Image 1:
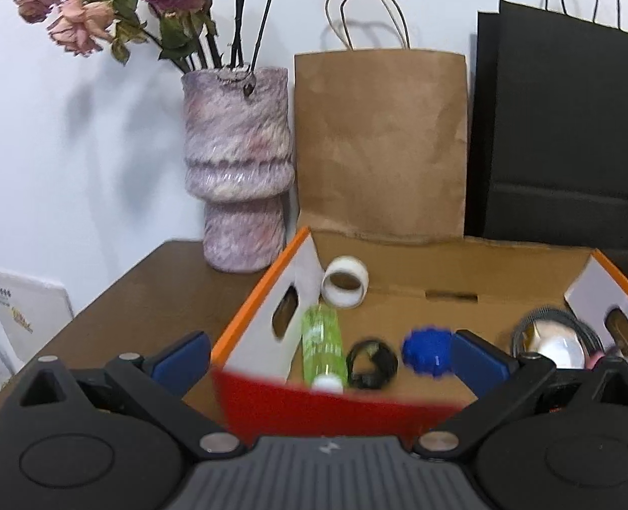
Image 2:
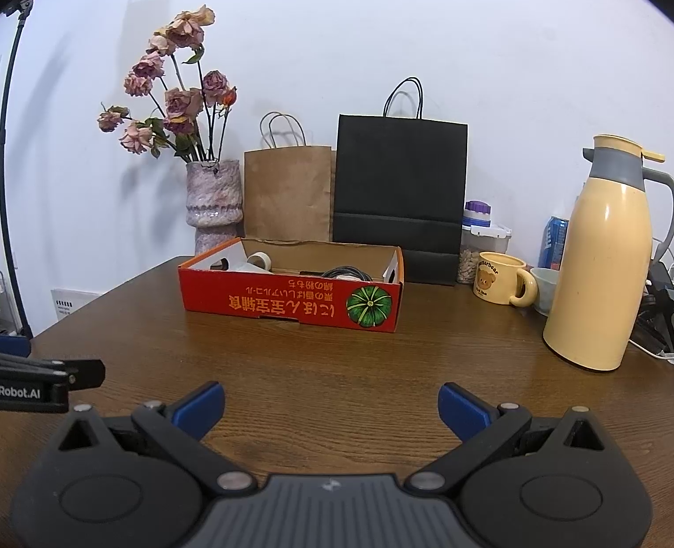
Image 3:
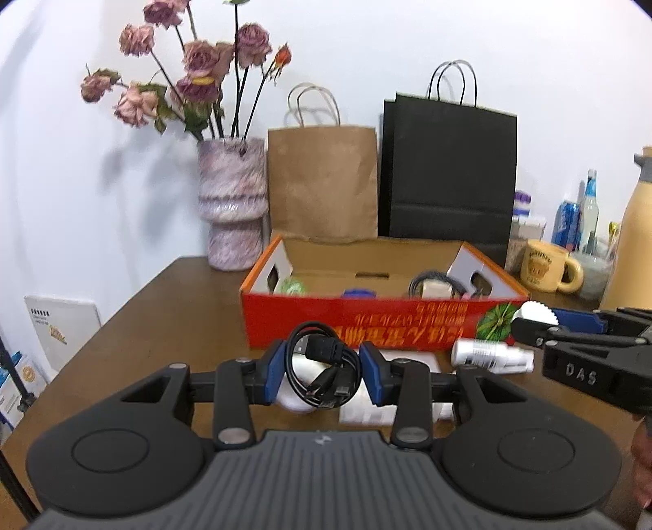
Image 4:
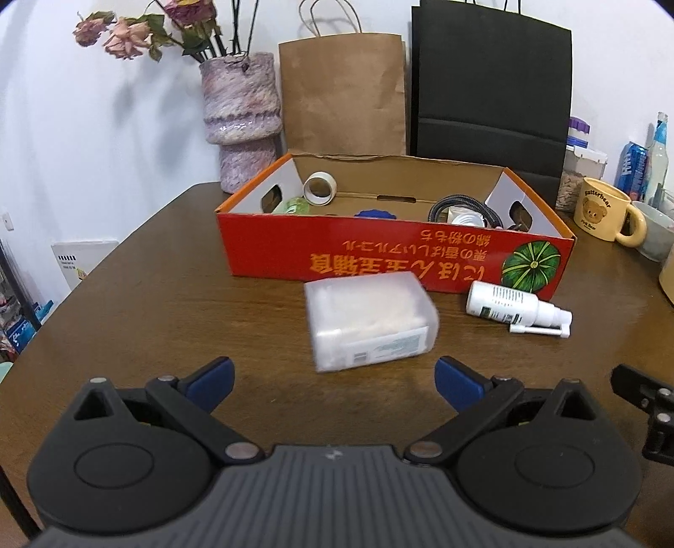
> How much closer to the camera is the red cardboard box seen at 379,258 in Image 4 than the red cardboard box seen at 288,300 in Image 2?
6.8 inches
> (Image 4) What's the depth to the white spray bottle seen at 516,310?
8.8 inches
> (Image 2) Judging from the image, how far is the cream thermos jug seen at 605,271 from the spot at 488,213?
12.8 inches
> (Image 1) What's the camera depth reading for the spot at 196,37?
13.6 inches
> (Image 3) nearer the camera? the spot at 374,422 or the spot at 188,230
The spot at 374,422
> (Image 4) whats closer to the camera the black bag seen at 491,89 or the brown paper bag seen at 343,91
The black bag
